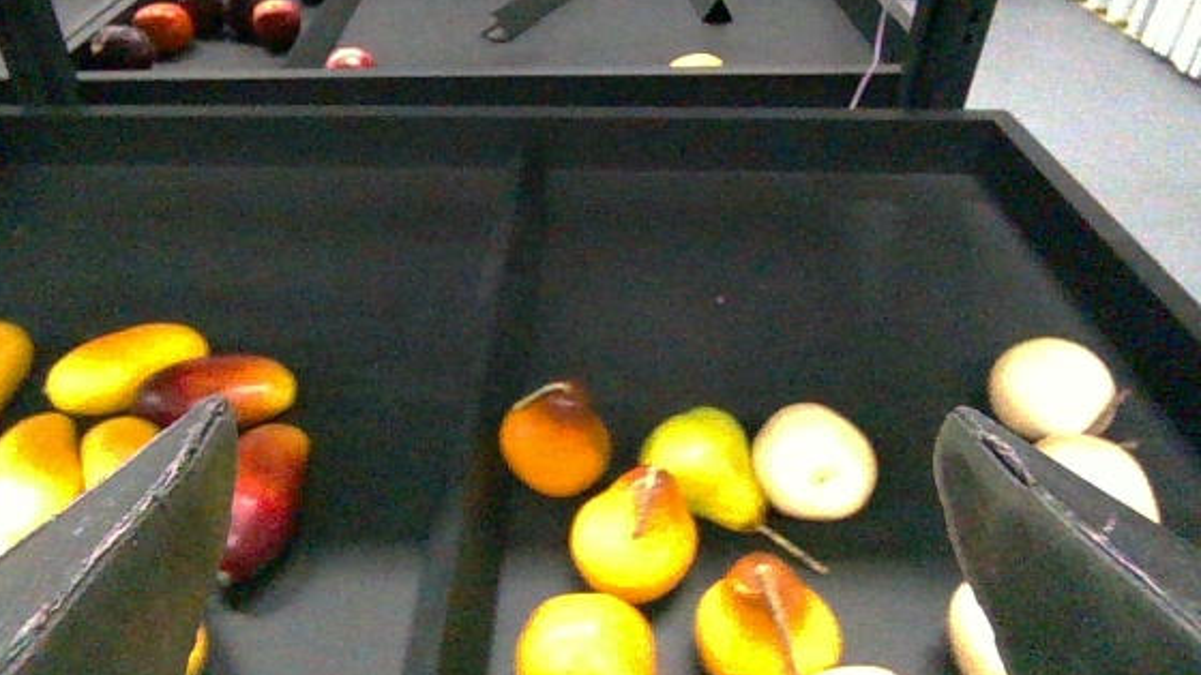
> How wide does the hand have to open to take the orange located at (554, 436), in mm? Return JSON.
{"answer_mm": 71}
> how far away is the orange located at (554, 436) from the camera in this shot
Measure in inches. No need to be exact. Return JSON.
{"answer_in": 23}
